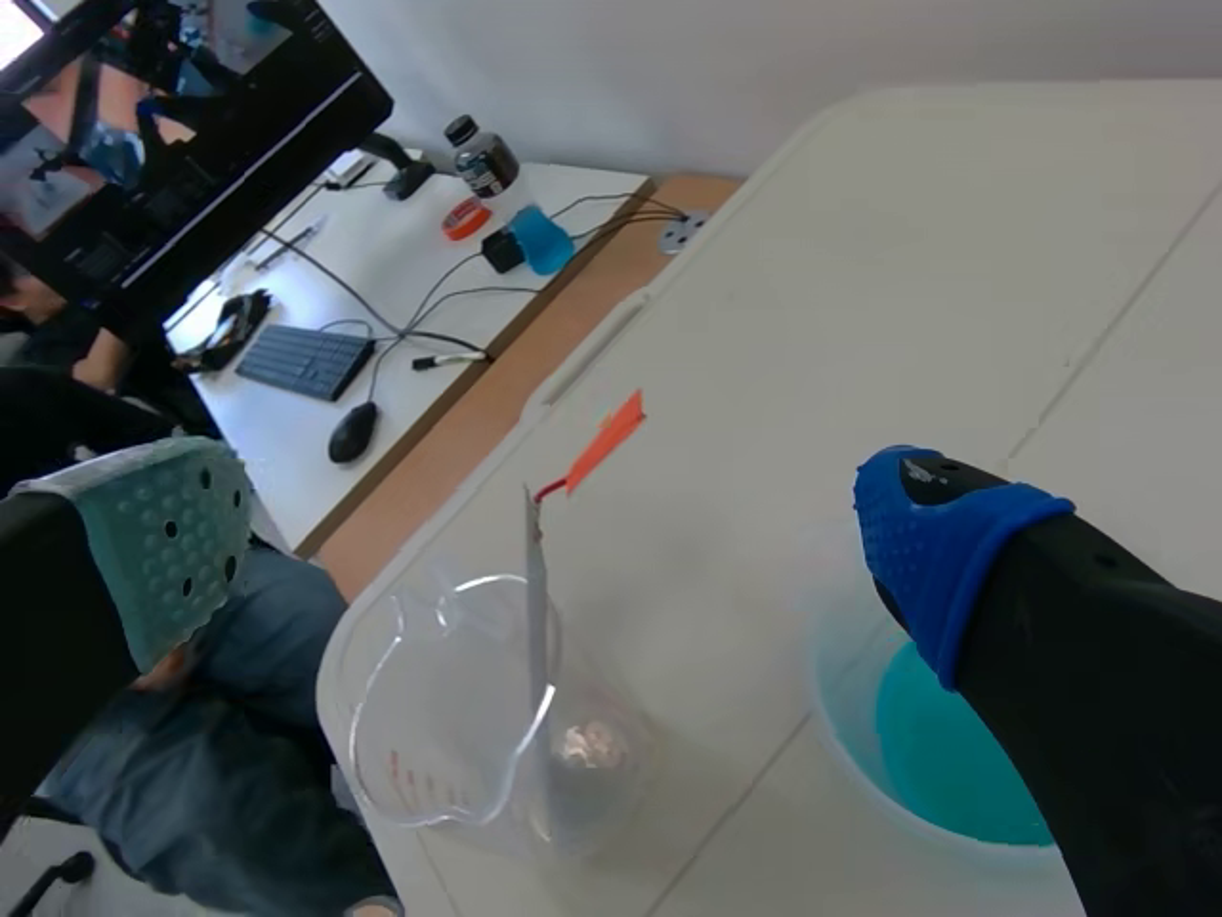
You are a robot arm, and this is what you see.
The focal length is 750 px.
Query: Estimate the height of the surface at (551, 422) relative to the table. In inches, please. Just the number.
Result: 0.0
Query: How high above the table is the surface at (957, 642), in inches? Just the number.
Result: 7.5
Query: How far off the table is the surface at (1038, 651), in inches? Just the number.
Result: 7.8
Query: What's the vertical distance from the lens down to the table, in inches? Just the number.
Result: 11.2
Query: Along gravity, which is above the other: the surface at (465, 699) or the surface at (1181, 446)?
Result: surface at (465, 699)
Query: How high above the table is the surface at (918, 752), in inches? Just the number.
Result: 1.1
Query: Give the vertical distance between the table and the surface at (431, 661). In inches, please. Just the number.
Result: 2.8
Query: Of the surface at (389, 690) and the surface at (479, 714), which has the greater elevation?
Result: surface at (389, 690)
